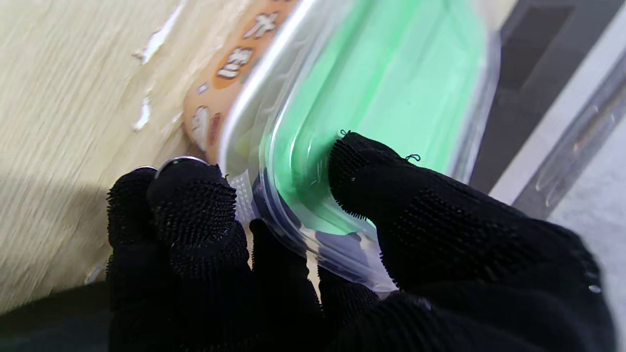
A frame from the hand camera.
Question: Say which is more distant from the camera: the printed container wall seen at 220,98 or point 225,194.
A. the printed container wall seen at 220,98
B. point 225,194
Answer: A

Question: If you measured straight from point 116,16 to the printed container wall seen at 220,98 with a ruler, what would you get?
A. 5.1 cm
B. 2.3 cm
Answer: A

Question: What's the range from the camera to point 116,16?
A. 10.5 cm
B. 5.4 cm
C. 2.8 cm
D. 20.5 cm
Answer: A

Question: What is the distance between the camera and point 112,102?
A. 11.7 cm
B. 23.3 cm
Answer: A

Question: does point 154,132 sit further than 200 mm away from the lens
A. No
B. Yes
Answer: A

